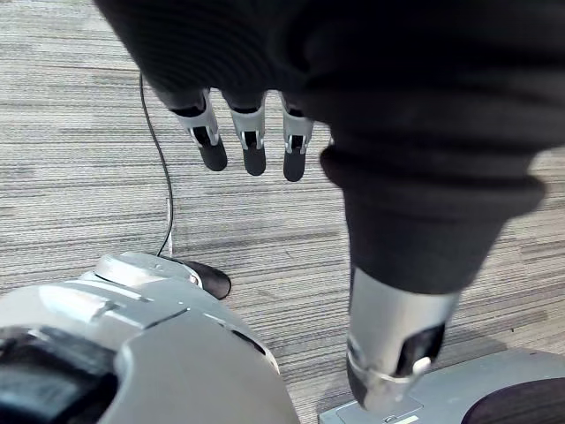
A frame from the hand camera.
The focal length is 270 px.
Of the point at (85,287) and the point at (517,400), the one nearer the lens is the point at (85,287).
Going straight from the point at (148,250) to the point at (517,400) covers 715 millimetres.
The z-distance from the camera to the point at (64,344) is 102 millimetres.
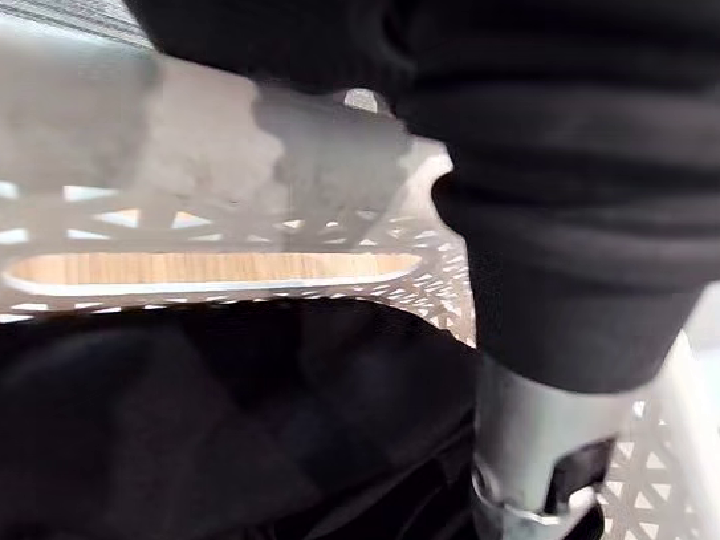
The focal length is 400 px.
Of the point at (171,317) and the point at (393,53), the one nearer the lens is the point at (393,53).
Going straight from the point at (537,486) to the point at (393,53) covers 87 millimetres.
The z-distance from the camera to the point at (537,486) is 81 millimetres.
